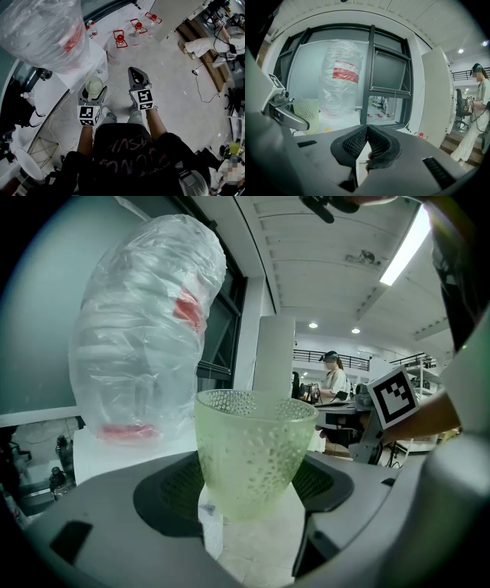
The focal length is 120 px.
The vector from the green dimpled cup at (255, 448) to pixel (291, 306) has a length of 3.15m.
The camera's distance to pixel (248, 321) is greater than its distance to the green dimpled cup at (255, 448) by 1.29m.
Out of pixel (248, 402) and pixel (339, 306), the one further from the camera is pixel (339, 306).
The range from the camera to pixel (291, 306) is 2.22m.
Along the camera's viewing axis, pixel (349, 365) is 4.88m out.
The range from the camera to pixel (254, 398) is 0.10m.
